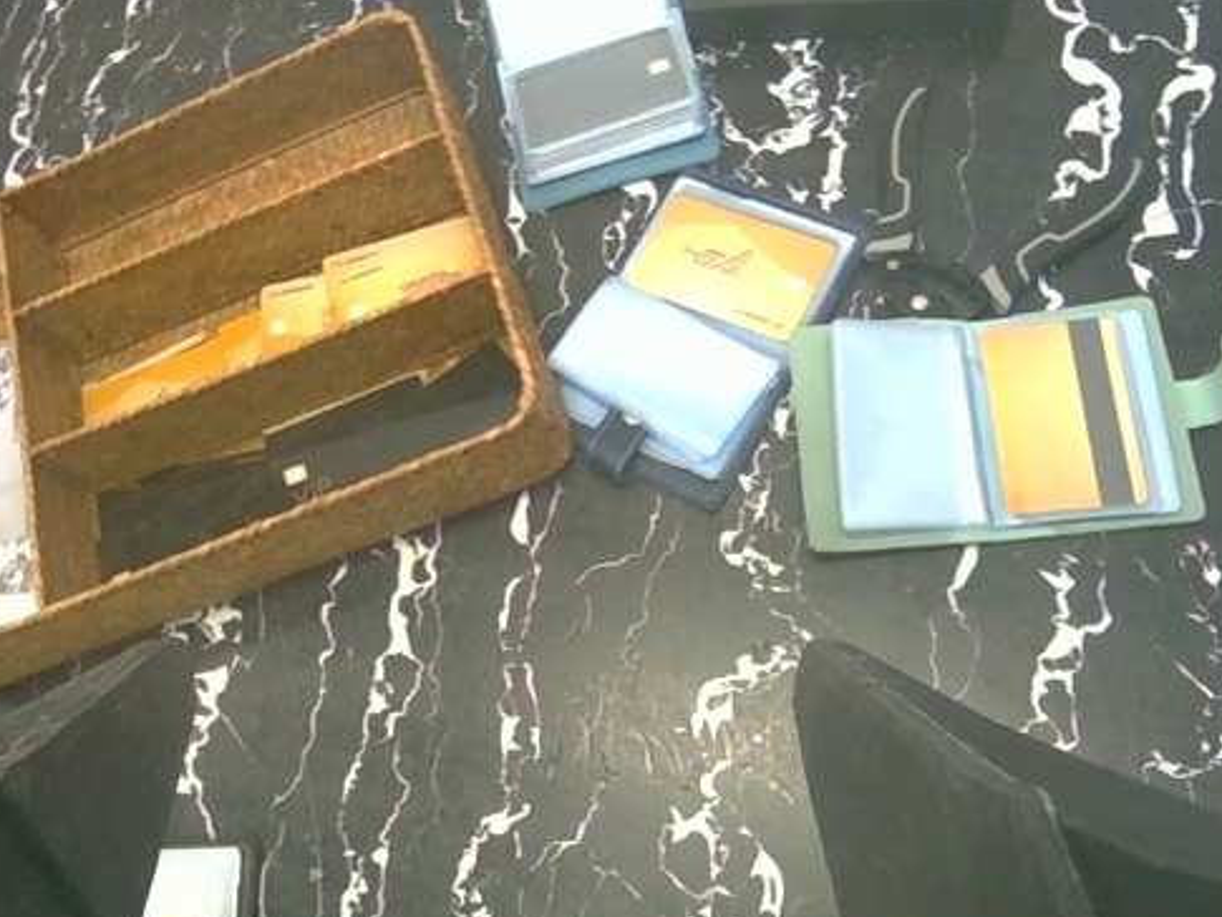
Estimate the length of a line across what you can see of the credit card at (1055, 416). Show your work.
Physical span ~ 5.6 cm
Edge pixels: (992, 426), (1129, 406)
Apparent span = sqrt((1129 - 992)**2 + (426 - 406)**2) = 138 px
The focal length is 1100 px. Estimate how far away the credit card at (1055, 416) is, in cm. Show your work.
Distance from the camera = focal length * physical span / apparent span = 1100 * 5.6 / 138 = 44.6 cm
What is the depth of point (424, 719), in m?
0.506
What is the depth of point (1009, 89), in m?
0.529
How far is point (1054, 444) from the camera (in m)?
0.461
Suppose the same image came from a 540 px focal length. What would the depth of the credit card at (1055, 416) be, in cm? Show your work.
Distance from the camera = focal length * physical span / apparent span = 540 * 5.6 / 138 = 21.9 cm
